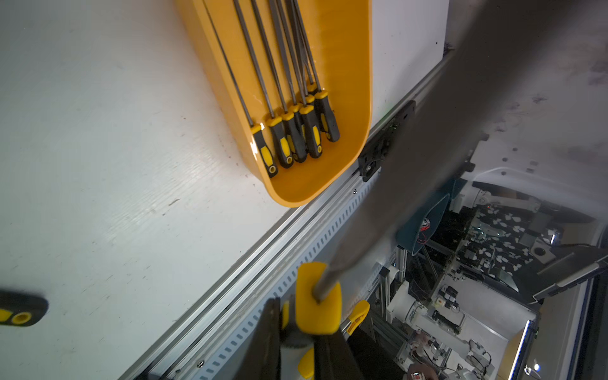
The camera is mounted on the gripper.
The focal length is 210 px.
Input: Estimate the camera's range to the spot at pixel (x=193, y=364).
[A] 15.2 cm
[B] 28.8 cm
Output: [B]
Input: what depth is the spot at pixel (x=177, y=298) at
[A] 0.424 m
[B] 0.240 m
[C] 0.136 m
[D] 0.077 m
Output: [B]
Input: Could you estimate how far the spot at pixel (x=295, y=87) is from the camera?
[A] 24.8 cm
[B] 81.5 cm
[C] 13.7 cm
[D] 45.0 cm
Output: [A]
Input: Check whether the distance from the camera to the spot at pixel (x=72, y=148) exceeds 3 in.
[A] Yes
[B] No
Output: [A]
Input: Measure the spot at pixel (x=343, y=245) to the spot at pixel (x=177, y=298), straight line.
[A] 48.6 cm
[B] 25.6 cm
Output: [B]
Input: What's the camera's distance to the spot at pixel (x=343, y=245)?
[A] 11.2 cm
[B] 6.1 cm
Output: [B]
